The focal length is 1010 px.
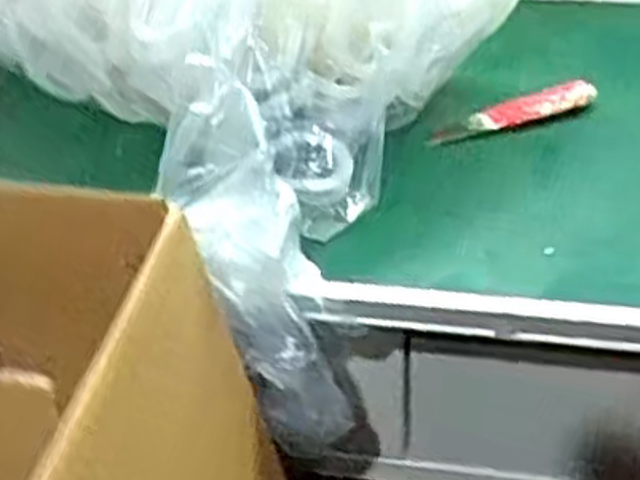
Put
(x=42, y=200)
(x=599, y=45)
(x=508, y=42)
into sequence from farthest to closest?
(x=599, y=45) → (x=508, y=42) → (x=42, y=200)

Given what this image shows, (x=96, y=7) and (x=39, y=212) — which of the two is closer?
(x=39, y=212)

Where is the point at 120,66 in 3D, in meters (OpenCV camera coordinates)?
(-0.115, -0.100, 0.578)

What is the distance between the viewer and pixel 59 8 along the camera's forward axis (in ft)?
1.923

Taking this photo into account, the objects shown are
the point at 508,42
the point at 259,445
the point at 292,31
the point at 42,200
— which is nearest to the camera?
the point at 42,200

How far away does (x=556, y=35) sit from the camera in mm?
719

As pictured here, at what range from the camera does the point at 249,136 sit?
43.3cm

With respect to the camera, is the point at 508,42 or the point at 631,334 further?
the point at 508,42

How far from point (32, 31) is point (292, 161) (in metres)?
0.192

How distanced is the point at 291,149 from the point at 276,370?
0.127 m

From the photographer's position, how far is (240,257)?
44.3 centimetres

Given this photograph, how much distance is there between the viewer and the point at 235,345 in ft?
1.506

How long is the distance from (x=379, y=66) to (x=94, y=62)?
6.53 inches

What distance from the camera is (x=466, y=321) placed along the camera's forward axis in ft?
1.526

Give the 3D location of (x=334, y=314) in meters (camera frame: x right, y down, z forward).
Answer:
(0.007, 0.036, 0.478)

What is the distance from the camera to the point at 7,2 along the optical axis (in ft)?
2.056

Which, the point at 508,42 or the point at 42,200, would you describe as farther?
the point at 508,42

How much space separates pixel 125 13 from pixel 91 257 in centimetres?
17.6

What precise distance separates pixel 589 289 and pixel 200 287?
0.515m

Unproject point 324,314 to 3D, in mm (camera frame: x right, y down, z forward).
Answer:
(2, 36, 478)

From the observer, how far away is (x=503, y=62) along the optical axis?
2.097 ft

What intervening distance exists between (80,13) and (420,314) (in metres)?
0.275

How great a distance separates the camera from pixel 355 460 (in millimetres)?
585
